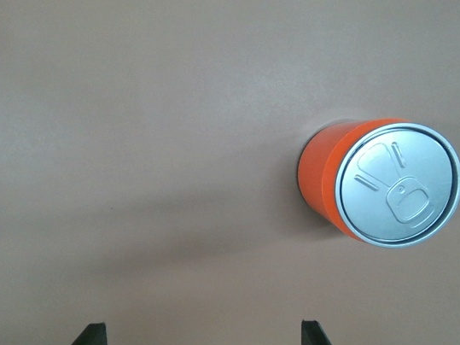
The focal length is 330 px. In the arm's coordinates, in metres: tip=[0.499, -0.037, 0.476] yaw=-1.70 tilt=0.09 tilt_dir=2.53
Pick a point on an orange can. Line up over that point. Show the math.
Orange can: at (382, 178)
Spot straight below the gripper: (228, 189)
Error right in the picture ≈ 0.203 m
Error up in the picture ≈ 0.042 m
Picture right, in the arm's axes = (cos(yaw), sin(yaw)) = (cos(-1.70), sin(-1.70)) = (-0.129, -0.992)
Picture up, in the arm's axes = (-sin(yaw), cos(yaw)) = (0.992, -0.129)
Move = error right × picture right + error up × picture up = 0.203 × (-0.129, -0.992) + 0.042 × (0.992, -0.129) = (0.015, -0.207) m
New position = tip + move = (0.499, -0.037) + (0.015, -0.207) = (0.514, -0.244) m
Distance to move = √(0.015² + (-0.207)²) = 0.208 m
Lined up before the move (within 0.02 m)? 0.208 ≥ 0.02, so no
